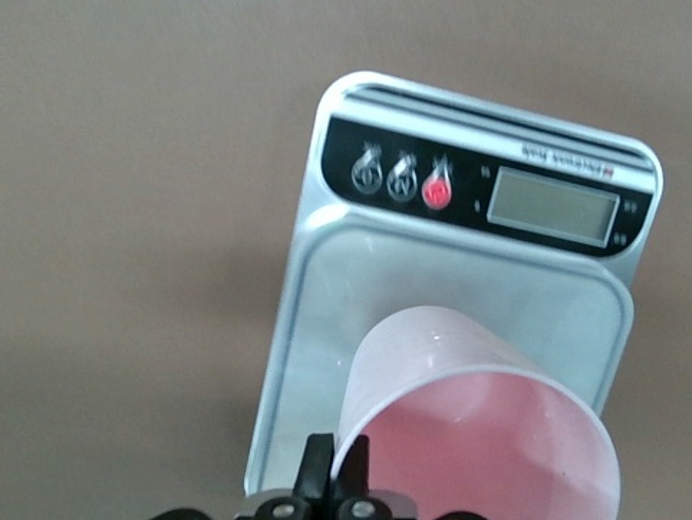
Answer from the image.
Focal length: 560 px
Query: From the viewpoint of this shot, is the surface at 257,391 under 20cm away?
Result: No
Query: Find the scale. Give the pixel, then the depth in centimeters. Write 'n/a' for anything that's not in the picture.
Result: 461,283, 21.9cm
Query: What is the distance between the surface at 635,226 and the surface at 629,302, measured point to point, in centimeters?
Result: Approx. 3.3cm
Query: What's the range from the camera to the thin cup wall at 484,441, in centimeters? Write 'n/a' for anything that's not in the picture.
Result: Approx. 20.0cm
